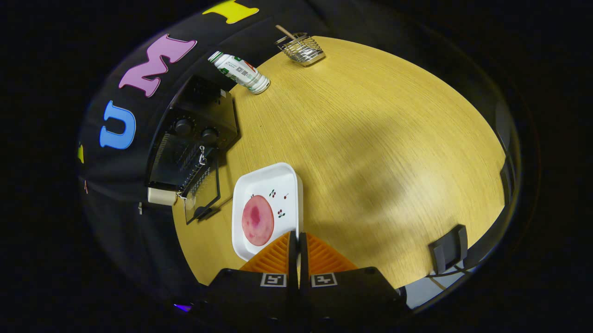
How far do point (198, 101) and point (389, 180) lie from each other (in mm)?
388

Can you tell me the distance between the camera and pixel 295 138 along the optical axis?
0.260 m

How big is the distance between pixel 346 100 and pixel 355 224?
225 mm

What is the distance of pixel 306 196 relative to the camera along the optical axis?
0.228m

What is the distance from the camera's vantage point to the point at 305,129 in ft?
0.833

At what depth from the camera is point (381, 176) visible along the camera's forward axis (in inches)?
7.11

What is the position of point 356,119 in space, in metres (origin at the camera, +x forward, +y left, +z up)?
(0.211, -0.088, 0.096)

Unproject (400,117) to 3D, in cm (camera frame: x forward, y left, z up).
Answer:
(17.6, -14.9, 9.5)

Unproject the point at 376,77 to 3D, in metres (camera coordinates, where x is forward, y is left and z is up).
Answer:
(0.200, -0.143, 0.205)

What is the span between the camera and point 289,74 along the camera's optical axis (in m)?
0.310

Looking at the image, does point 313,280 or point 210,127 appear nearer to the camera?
point 313,280

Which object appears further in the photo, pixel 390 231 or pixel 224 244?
pixel 224 244

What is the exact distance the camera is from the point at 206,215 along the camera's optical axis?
356 mm

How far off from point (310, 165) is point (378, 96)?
0.588ft

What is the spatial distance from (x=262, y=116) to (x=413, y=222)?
14.30 inches

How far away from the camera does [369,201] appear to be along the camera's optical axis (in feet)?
0.597

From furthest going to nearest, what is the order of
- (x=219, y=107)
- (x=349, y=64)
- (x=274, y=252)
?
(x=219, y=107) > (x=349, y=64) > (x=274, y=252)

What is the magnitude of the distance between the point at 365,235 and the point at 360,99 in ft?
0.790

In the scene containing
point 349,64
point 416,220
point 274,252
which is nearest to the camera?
point 274,252

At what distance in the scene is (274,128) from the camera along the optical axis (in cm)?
29.0

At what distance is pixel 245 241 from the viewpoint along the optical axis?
0.199m

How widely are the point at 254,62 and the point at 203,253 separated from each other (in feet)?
2.897
